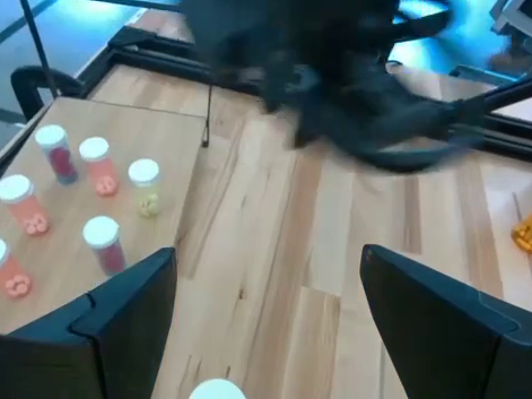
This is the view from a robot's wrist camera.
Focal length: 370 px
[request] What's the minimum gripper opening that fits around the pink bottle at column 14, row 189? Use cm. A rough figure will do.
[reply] Close to 3 cm.
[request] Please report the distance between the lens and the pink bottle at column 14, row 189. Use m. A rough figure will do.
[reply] Approximately 0.30 m.
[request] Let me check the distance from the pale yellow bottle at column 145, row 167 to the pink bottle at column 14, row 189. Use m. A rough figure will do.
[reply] About 0.11 m apart.
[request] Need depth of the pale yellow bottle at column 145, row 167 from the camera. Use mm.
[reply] About 328 mm from the camera.
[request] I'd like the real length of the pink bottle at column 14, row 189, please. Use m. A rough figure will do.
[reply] Around 0.06 m long.
